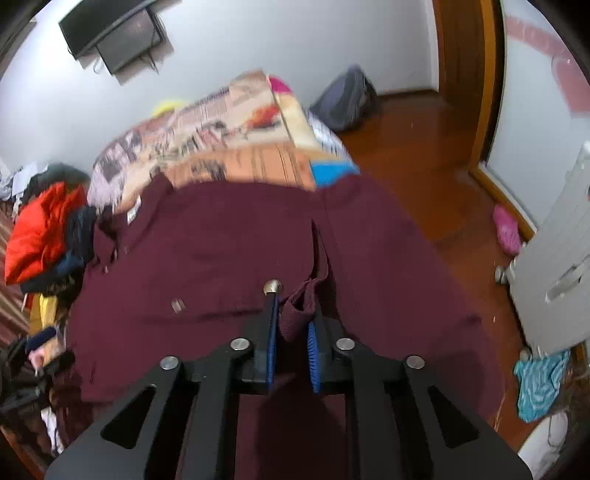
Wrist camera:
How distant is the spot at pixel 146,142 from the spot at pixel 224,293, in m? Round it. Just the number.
0.73
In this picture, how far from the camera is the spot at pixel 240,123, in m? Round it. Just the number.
0.53
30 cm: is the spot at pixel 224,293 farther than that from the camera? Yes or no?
no
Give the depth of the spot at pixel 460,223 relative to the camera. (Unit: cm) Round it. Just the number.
73
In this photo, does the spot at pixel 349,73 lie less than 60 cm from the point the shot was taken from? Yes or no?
no
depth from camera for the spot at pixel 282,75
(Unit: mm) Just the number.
1162
